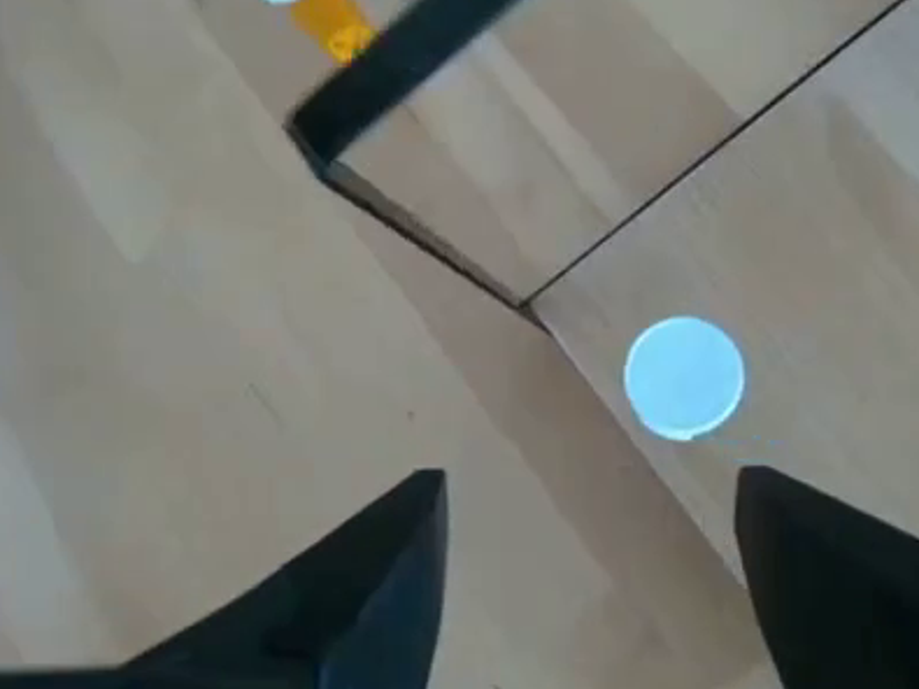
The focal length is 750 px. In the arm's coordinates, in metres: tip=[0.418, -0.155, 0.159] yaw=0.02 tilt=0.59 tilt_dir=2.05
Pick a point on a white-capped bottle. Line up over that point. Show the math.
White-capped bottle: at (685, 378)
Where the gripper would land: (678, 502)
Gap right in the picture ~ 0.008 m
Gap up in the picture ~ 0.026 m
Picture right, in the arm's axes = (cos(yaw), sin(yaw)) = (cos(0.02), sin(0.02)) = (1.000, 0.020)
Picture up, in the arm's axes = (-sin(yaw), cos(yaw)) = (-0.020, 1.000)
Move = gap right * picture right + gap up * picture up = 0.008 * (1.000, 0.020) + 0.026 * (-0.020, 1.000) = (0.007, 0.026) m
Goal = tip + move = (0.418, -0.155) + (0.007, 0.026) = (0.425, -0.129) m
Length of the move = sqrt(0.007**2 + 0.026**2) = 0.027 m
Already lined up (within 0.02 m)? 0.027 >= 0.02, so no
